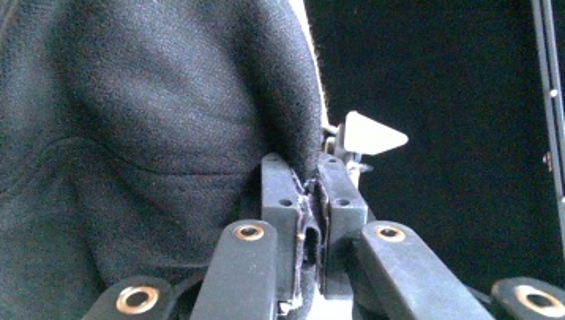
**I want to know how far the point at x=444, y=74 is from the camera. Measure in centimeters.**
I'd say 117.8 cm.

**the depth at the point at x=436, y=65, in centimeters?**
It's 118.4 cm away.

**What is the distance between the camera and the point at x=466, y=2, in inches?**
It's roughly 43.3 in from the lens.

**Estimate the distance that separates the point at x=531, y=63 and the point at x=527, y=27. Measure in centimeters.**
Roughly 10.5 cm.

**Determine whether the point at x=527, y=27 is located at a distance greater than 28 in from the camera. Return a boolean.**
true

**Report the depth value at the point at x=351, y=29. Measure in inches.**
Maybe 51.7 in.

